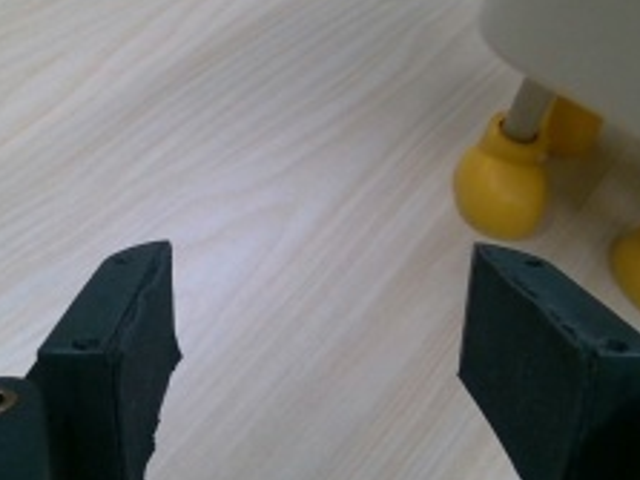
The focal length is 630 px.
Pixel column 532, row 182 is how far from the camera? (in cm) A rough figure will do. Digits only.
25
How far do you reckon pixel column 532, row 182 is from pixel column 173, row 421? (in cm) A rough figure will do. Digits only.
16
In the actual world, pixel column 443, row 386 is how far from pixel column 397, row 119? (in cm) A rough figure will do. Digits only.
13
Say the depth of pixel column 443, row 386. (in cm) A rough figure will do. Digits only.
21
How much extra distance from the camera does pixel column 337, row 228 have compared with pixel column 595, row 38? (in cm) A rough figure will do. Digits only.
6
